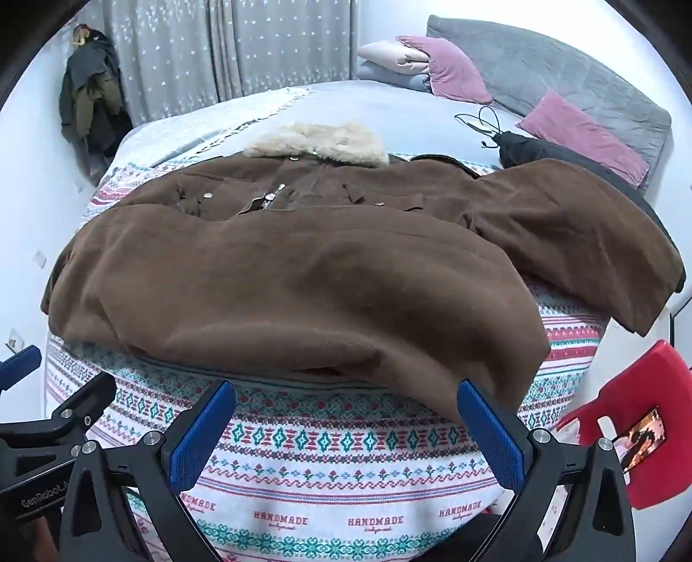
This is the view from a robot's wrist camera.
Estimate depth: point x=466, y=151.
About 49.5 centimeters.
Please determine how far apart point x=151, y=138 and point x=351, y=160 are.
About 81.5 centimeters.
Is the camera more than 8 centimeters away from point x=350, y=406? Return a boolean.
True
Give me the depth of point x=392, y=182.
About 36.8 centimeters.
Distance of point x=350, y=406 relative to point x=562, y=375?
About 23.4 centimeters.
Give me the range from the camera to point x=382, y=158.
About 38.4 centimeters.
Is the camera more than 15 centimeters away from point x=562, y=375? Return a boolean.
True
